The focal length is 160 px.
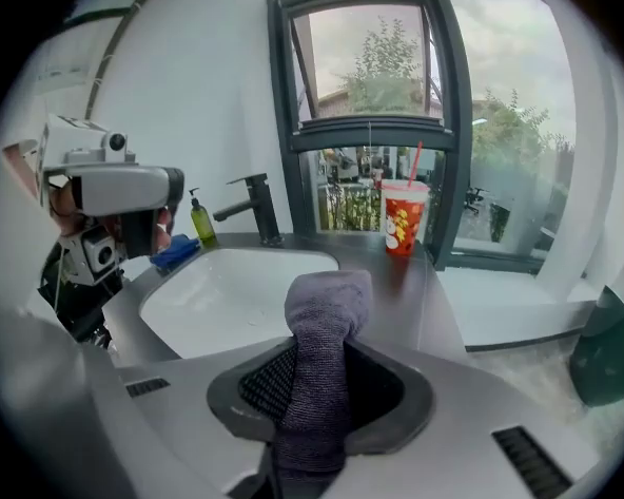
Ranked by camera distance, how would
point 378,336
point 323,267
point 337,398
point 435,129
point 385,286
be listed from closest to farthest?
point 337,398 < point 378,336 < point 385,286 < point 323,267 < point 435,129

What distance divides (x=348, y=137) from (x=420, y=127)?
30.3 centimetres

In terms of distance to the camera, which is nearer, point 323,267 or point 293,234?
point 323,267

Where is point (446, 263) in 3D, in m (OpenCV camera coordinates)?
(0.703, 0.064, 0.675)

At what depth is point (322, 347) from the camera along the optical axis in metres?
0.094

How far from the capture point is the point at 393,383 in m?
0.051

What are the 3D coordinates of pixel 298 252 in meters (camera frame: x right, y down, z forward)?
(-0.032, 0.008, 0.379)

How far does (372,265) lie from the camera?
0.293 m

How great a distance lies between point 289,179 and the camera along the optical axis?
74.2 centimetres

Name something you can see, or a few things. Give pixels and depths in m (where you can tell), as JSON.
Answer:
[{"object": "blue cloth", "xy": [175, 253], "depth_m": 0.410}, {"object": "black faucet", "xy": [258, 207], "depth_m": 0.394}, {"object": "green soap bottle", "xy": [200, 222], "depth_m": 0.506}, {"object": "dark purple cloth", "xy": [320, 337], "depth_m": 0.096}, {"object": "red drink cup", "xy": [403, 222], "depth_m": 0.269}, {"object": "white sink", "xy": [235, 294]}]

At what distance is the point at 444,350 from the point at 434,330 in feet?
0.096

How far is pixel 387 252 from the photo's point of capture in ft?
1.056

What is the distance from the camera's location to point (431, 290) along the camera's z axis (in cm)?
20.9

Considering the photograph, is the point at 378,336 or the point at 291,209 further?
the point at 291,209

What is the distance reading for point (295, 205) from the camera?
0.822 m

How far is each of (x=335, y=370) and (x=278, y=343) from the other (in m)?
0.043

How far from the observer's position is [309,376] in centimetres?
9.0

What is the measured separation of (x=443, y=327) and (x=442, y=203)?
29.46 inches
